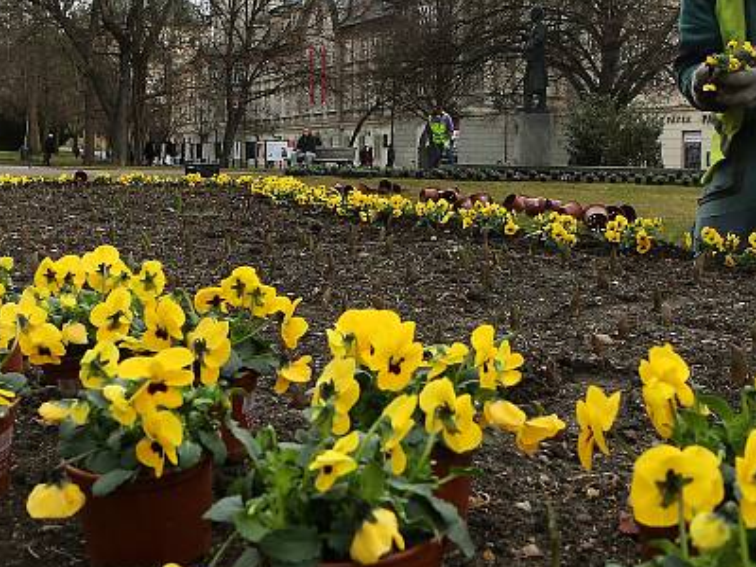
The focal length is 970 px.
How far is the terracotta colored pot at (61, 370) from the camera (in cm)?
270.3
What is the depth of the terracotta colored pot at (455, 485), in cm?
184.2
